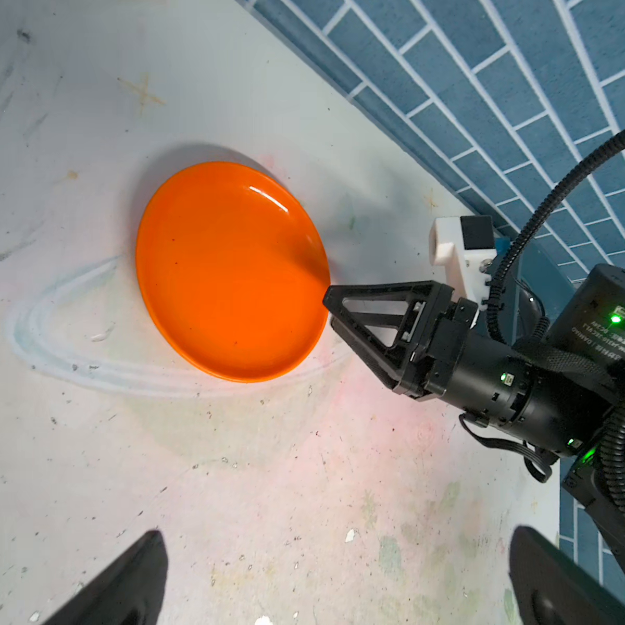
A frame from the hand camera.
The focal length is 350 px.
**Question:** At what distance from the camera does the orange plate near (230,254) appear in metres?
**Answer:** 0.269

**Question:** For alignment with the orange plate, how much vertical motion in the tool frame does the gripper need in metres? Positive means down.
**Answer:** -0.018

**Question:** If the gripper were to line up with the orange plate, would it shift left or right?
**Answer:** left

